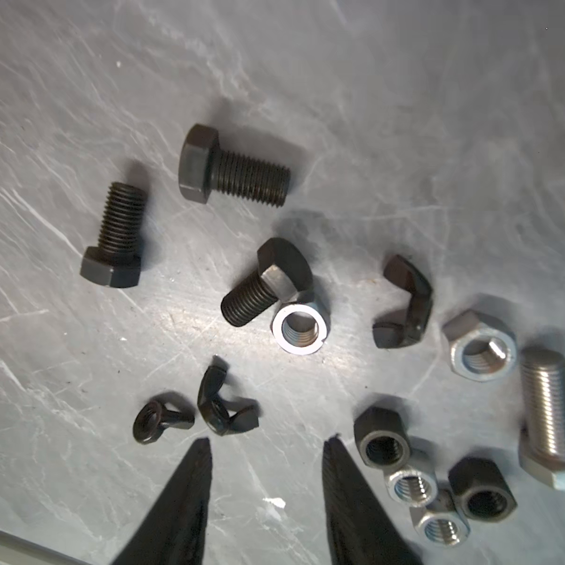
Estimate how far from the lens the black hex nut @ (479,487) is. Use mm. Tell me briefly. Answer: About 145 mm.
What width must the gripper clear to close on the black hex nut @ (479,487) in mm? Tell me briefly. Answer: The black hex nut @ (479,487): about 24 mm.
